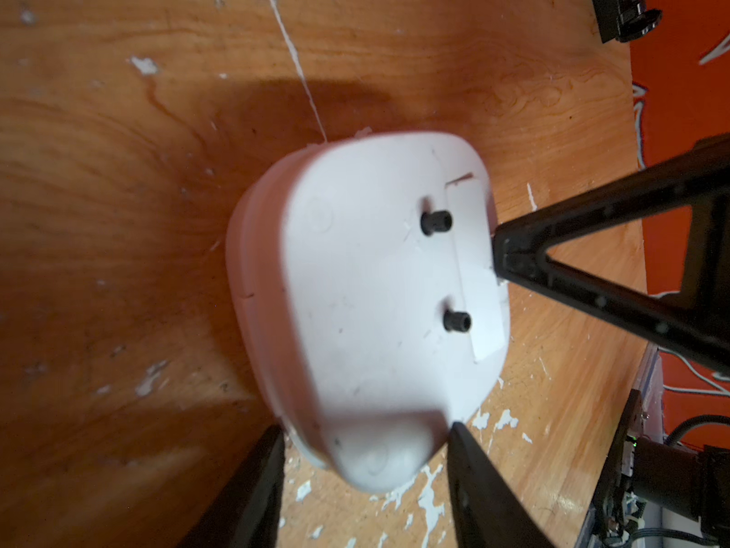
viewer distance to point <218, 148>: 8.7 cm
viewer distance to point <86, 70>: 6.9 cm
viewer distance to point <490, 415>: 18.6 cm
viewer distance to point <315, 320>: 7.1 cm
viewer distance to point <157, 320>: 7.9 cm
